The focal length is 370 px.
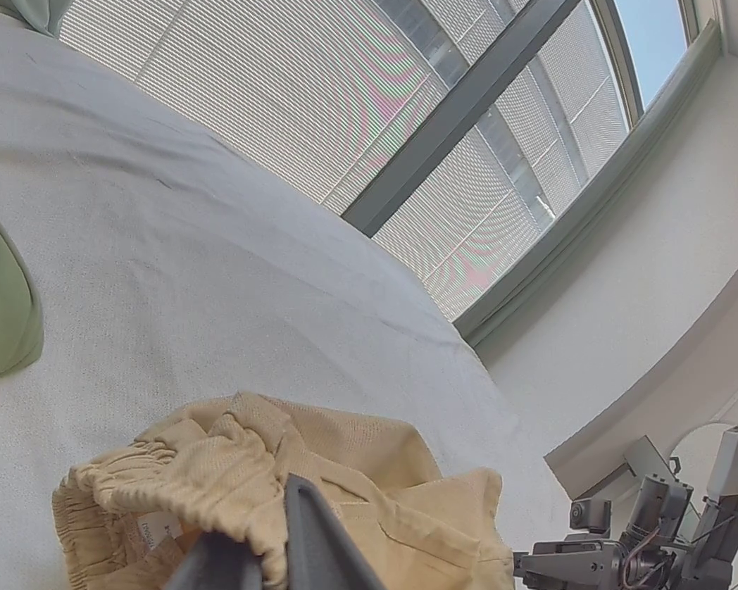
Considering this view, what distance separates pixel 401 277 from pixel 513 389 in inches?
43.13

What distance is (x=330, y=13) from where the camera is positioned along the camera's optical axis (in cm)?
101.1

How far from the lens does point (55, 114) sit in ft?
1.109

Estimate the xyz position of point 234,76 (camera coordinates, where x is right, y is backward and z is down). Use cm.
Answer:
(-39.4, -99.7, -70.5)

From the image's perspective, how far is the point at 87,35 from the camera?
2.243 feet

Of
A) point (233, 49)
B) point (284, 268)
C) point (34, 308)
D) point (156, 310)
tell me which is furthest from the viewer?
point (233, 49)

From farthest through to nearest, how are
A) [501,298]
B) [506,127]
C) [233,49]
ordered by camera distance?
[501,298]
[506,127]
[233,49]

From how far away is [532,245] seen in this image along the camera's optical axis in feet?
6.509

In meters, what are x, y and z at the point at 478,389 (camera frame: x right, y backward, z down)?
(0.302, -0.994, 0.252)

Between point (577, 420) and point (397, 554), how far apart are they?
195.1 centimetres

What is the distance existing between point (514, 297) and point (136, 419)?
6.930 ft

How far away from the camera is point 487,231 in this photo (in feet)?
6.232

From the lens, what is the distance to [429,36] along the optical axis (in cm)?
122.7

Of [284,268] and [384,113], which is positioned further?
[384,113]

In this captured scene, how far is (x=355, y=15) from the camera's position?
1053mm

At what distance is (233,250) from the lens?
46.7 cm

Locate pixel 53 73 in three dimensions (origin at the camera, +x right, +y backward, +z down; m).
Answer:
(-0.527, -0.419, -0.406)

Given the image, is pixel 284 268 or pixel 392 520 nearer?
pixel 392 520

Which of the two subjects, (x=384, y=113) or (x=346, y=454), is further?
(x=384, y=113)

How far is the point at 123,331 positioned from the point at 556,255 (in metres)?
2.172

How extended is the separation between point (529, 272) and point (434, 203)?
2.489 ft

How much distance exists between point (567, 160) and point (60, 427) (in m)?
2.258

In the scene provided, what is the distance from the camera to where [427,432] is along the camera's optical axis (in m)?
0.515
